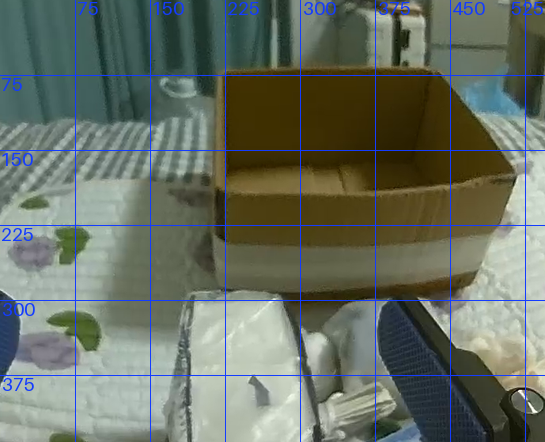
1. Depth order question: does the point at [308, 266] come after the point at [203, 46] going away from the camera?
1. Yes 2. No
2.
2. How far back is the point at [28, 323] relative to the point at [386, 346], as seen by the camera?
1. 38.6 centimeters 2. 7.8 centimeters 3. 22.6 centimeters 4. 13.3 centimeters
3.
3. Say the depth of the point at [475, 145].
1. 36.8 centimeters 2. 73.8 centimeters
1.
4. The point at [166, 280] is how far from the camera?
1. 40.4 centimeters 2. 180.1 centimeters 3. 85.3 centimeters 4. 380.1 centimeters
1.
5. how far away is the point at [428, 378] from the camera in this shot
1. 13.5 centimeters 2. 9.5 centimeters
2.
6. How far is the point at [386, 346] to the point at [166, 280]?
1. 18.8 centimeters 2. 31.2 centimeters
2.
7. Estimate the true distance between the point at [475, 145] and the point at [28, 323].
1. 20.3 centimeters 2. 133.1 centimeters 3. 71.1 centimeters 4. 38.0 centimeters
4.
